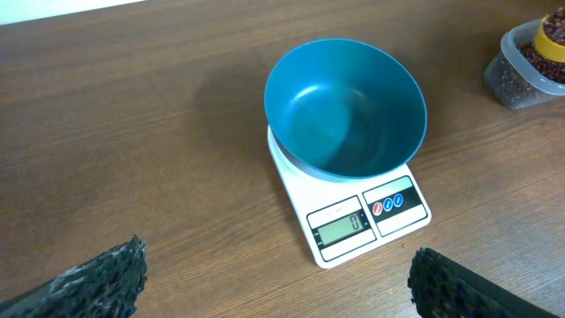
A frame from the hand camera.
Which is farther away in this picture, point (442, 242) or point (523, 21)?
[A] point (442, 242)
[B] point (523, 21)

B

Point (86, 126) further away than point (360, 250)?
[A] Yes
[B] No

A

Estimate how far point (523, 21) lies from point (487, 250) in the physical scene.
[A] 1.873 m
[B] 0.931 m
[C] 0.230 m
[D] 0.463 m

D

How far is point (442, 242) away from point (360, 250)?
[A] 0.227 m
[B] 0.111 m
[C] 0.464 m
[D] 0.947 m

B

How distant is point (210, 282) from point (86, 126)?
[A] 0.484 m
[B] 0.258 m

B

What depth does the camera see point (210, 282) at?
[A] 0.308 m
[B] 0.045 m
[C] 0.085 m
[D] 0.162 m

A

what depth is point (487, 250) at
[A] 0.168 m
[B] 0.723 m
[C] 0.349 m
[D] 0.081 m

C

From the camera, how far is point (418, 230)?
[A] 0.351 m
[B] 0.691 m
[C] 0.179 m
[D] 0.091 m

A

